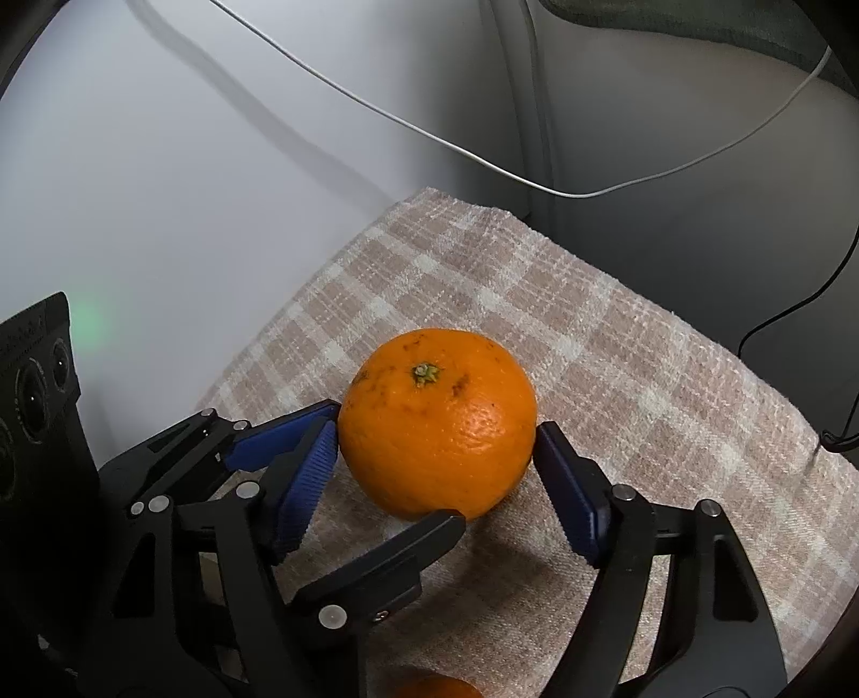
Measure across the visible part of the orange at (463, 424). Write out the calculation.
Physical size ≈ 6.6 cm
Opposite edges: (337, 423), (536, 425)
Apparent size = √((536 − 337)² + (425 − 423)²) = 199 px
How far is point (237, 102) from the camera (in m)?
0.12
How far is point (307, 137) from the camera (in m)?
0.17
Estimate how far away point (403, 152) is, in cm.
21.9
